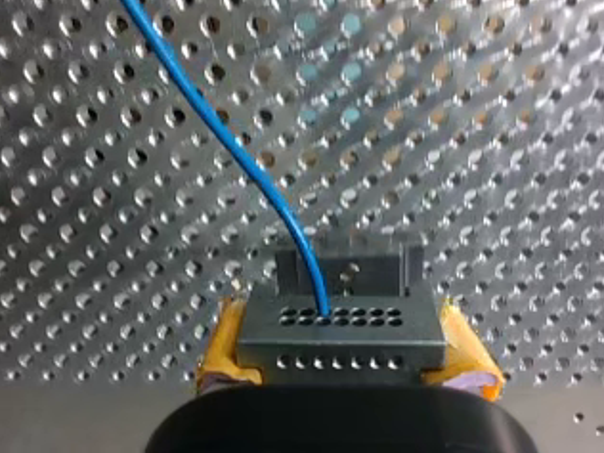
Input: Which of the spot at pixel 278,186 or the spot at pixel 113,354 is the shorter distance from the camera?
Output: The spot at pixel 278,186.
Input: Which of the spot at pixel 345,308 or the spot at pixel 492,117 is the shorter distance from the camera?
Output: The spot at pixel 345,308.
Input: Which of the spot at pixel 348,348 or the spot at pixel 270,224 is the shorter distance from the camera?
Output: The spot at pixel 348,348.
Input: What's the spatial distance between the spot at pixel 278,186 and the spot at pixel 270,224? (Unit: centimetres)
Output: About 2.1 cm.
